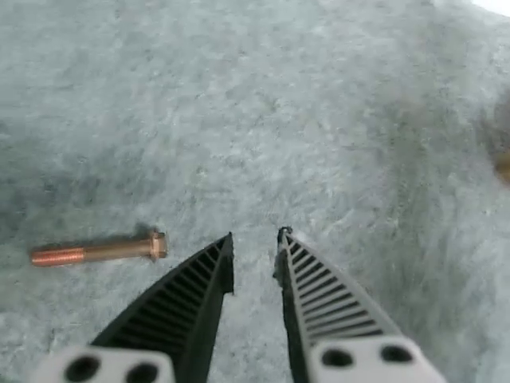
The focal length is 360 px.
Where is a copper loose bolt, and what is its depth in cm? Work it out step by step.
Pixel: (100, 251)
Edge pixels: (36, 265), (165, 244)
Span in the image = √((165 - 36)² + (265 - 244)²) = 131 px
Physical span ≈ 7.2 cm
Distance = focal length · physical span / span in the image = 360 · 7.2 / 131 = 19.8 cm
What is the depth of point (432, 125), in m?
0.308
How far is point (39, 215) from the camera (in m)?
0.217
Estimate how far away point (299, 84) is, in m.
0.293
